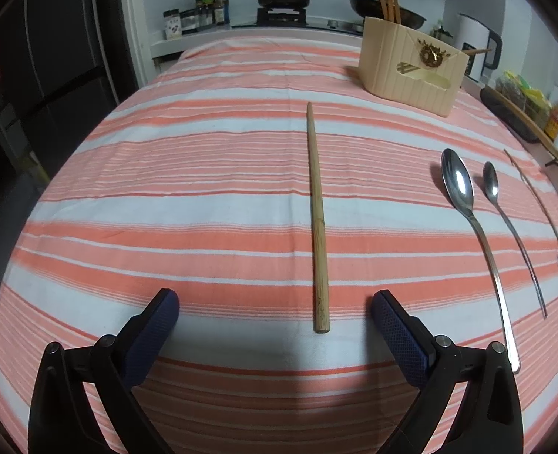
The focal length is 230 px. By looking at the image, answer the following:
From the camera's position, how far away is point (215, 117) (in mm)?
216

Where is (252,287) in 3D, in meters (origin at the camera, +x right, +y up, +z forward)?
(-0.014, -0.031, 0.114)

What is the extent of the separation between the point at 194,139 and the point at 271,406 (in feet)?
0.699

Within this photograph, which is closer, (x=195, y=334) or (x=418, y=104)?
(x=195, y=334)

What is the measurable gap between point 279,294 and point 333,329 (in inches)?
1.28

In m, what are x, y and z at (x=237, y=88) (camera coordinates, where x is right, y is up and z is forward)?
(-0.055, 0.186, 0.264)

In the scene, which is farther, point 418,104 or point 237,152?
point 418,104

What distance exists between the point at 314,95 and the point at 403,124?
0.386ft

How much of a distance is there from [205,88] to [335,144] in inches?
8.33

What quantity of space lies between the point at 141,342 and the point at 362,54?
0.453 m

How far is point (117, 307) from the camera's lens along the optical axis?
0.101 meters

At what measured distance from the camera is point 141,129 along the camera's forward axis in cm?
21.1

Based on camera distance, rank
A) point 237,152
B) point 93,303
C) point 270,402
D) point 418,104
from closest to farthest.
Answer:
point 270,402, point 93,303, point 237,152, point 418,104

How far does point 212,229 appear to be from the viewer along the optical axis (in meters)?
0.135

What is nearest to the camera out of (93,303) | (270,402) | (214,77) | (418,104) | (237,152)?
(270,402)

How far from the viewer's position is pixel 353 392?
0.269 feet

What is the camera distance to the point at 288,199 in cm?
14.9

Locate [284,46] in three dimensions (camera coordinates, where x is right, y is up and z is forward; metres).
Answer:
(0.016, 0.461, 0.451)

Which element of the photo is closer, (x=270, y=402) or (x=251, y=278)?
(x=270, y=402)

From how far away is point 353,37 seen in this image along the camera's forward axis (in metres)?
0.452

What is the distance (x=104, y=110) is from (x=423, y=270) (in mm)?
968

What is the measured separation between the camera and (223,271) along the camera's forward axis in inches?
4.66

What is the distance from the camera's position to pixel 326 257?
125mm
